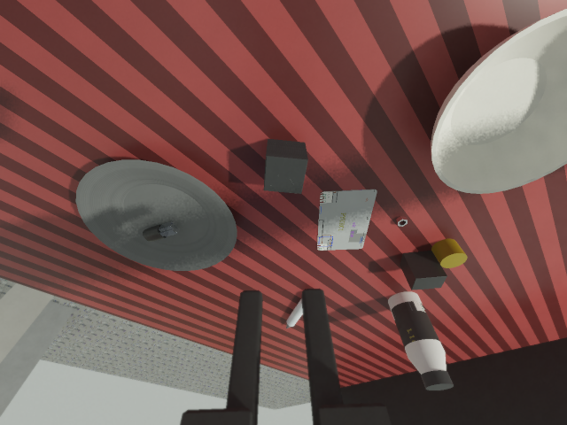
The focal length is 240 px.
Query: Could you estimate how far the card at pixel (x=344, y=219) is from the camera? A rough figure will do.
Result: About 247 millimeters.
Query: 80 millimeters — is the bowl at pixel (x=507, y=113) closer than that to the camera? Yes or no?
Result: No.
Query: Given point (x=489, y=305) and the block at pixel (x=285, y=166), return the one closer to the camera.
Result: The block at pixel (x=285, y=166).
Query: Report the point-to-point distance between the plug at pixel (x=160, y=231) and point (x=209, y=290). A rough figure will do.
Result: About 137 millimeters.
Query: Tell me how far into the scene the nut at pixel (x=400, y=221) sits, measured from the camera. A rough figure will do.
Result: About 251 millimeters.
